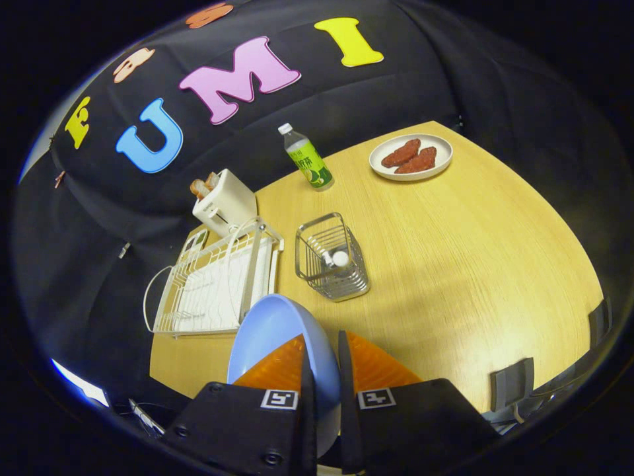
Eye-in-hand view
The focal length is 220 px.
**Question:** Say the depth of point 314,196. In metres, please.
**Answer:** Approximately 0.55 metres.

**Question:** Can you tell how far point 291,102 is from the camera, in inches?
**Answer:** Approximately 22 inches.

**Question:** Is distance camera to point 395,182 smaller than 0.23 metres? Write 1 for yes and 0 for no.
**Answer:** 0

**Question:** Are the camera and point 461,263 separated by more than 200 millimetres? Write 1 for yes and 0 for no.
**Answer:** 1

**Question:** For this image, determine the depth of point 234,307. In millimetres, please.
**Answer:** Approximately 409 millimetres.

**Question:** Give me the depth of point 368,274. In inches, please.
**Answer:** Approximately 12 inches.

